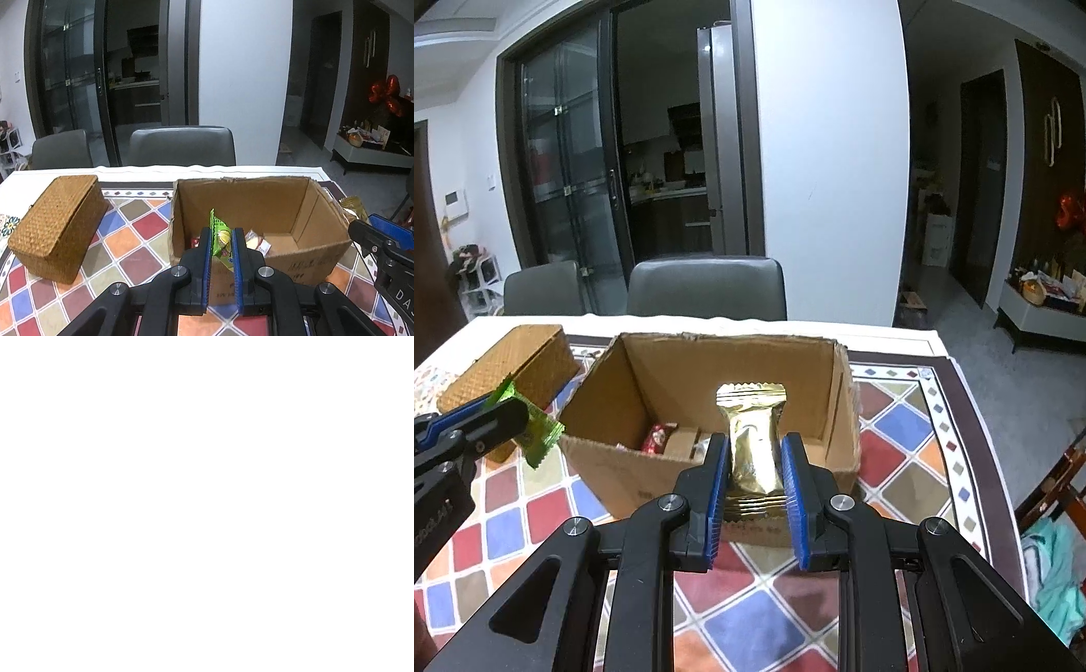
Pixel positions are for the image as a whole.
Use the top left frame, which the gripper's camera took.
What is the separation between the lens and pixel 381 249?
89 millimetres

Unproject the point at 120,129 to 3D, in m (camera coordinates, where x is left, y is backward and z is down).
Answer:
(1.479, -3.134, -0.667)

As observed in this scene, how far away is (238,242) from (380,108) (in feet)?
9.366

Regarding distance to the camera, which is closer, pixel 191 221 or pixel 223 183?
pixel 223 183

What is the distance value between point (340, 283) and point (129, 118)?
3.570 metres

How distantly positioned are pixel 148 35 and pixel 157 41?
0.676ft

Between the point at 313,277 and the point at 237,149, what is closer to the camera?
the point at 313,277

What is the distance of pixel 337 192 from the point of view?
51.5cm

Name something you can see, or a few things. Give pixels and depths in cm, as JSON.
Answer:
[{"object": "closed wicker box", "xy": [59, 225], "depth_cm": 28.9}, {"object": "thin green snack packet", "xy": [220, 243], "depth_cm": 11.4}, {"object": "chequered tablecloth", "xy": [139, 260], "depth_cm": 34.1}]

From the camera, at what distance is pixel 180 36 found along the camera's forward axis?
1160 millimetres

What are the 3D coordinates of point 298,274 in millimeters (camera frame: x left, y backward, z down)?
(-118, -214, 138)

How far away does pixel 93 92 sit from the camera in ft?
4.372

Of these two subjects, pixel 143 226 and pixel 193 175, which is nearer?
pixel 143 226

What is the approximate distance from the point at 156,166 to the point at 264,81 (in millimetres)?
952

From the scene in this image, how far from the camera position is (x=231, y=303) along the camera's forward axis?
25.7cm

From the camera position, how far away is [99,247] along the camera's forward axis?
35.9 centimetres

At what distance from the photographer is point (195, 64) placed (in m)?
1.150

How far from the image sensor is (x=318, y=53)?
2422 mm
